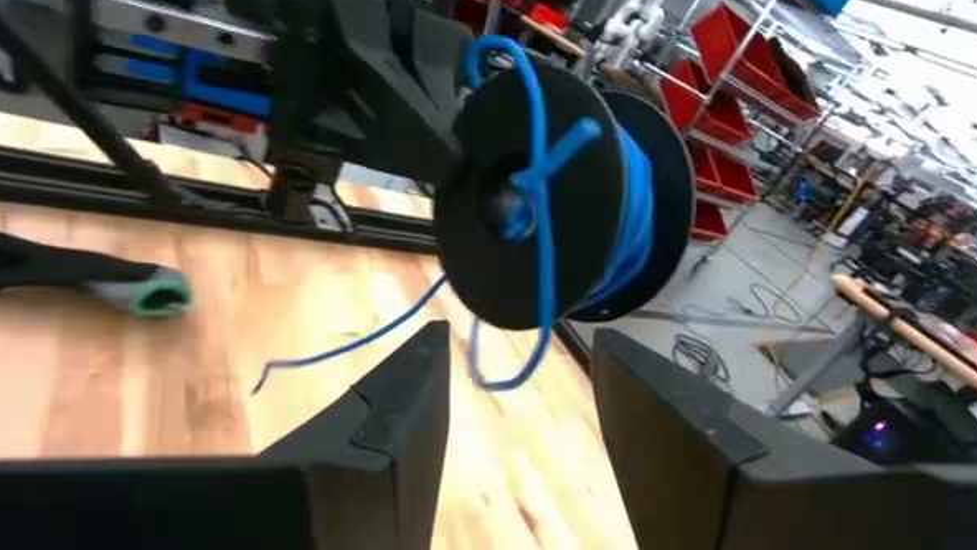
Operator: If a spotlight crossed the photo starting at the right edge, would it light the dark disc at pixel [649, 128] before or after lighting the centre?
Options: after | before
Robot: before
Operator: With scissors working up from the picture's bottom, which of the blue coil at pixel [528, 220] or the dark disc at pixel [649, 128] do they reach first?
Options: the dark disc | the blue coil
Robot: the blue coil
